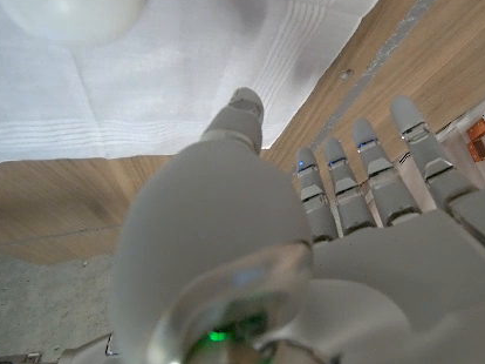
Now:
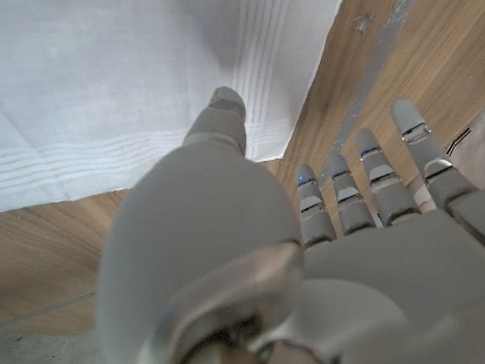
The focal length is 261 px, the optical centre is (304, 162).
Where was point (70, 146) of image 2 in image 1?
[121, 122]
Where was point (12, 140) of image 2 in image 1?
[84, 114]
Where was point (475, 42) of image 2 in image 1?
[424, 94]
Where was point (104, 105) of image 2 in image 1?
[156, 101]
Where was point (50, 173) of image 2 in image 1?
[98, 137]
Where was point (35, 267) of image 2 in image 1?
[49, 201]
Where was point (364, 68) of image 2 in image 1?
[343, 100]
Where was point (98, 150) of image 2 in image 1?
[139, 127]
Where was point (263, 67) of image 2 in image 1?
[271, 91]
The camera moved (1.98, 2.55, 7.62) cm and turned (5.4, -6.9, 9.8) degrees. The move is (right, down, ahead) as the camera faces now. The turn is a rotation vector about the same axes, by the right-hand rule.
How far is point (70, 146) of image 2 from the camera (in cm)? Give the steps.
In image 1: (121, 122)
Lens distortion: small
With the camera's turn undone = (121, 122) rotated by (-5.4, 6.9, -9.8) degrees = (163, 175)
Parallax in x = 163 - 70 = 93 px
Pixels from centre = 163 - 304 = -141 px
Depth = (focal length * move right - pixels from centre * move ahead) / parallax = (261 * 1.98 - (-141) * 7.62) / 93 = (516.78 - (-1074.42)) / 93 = 1591.2 / 93 = 17.1 cm
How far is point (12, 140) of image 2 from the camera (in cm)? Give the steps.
In image 1: (84, 114)
Lens distortion: small
With the camera's turn undone = (84, 114) rotated by (-5.4, 6.9, -9.8) degrees = (132, 174)
Parallax in x = 132 - 12 = 120 px
Pixels from centre = 132 - 304 = -172 px
Depth = (focal length * move right - pixels from centre * move ahead) / parallax = (261 * 1.98 - (-172) * 7.62) / 120 = (516.78 - (-1310.64)) / 120 = 1827.42 / 120 = 15.2 cm
